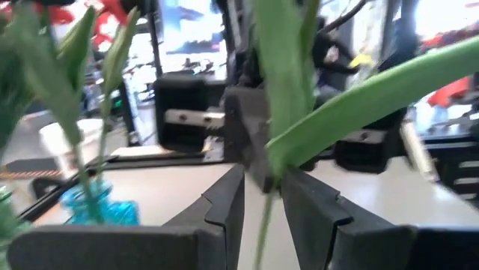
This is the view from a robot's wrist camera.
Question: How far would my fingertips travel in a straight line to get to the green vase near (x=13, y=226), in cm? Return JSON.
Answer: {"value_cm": 30.7}

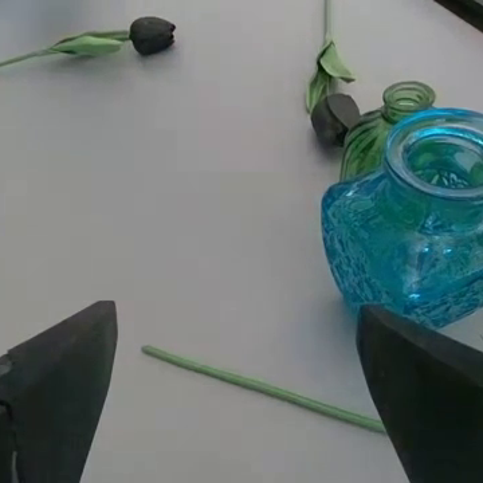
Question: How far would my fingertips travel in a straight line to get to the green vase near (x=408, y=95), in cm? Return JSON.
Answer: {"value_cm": 19.5}

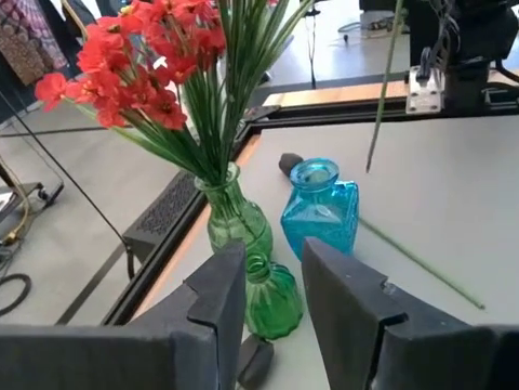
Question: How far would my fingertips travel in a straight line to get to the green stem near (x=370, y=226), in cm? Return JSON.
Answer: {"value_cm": 35.6}

